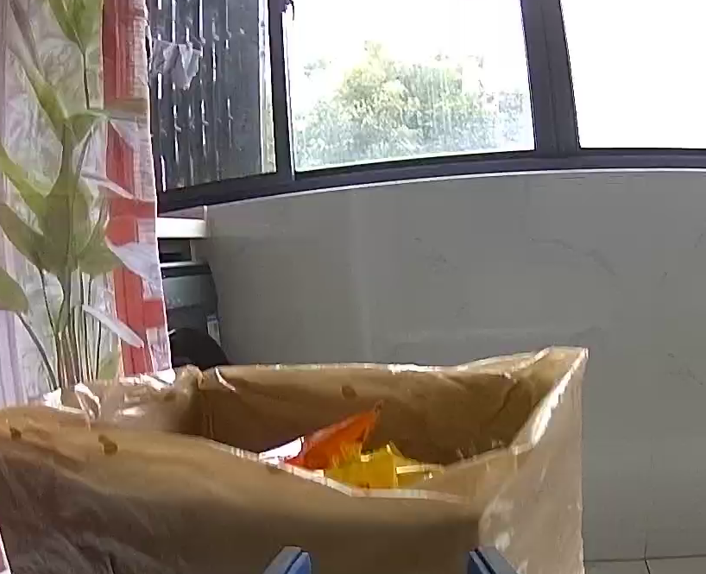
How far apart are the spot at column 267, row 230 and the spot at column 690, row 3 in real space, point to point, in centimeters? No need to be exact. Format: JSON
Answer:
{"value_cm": 131}
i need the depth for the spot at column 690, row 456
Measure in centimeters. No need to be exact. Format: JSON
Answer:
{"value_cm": 139}
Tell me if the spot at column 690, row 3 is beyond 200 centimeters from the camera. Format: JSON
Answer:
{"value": false}
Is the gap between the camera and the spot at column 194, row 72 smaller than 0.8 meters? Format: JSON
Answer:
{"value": false}
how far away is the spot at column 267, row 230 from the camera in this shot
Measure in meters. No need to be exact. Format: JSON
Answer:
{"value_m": 1.66}
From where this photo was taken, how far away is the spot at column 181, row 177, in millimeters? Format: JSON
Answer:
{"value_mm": 1916}
